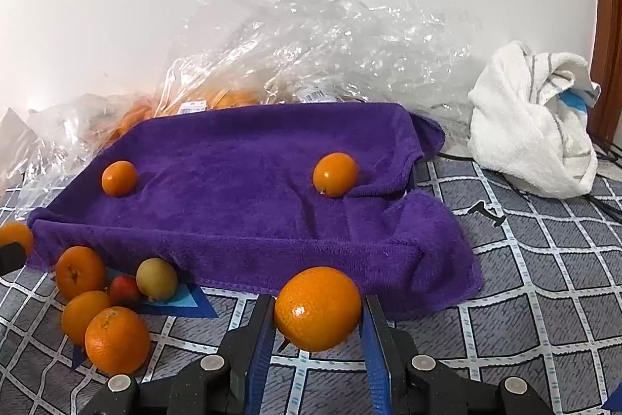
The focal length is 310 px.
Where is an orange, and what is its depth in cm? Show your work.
Position in the image: (318, 308)
Edge pixels: (289, 340), (347, 276)
Size in pixels = √((347 - 289)² + (340 - 276)²) = 86 px
True size ≈ 3.2 cm
Distance from the camera = focal length × true size / size in pixels = 310 × 3.2 / 86 = 11.5 cm
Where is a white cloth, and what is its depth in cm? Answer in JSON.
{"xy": [527, 131], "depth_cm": 19.8}
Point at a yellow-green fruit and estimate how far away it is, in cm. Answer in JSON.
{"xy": [158, 280], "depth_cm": 17.3}
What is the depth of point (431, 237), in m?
0.150
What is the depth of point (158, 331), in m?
0.165
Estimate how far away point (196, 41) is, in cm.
37.7
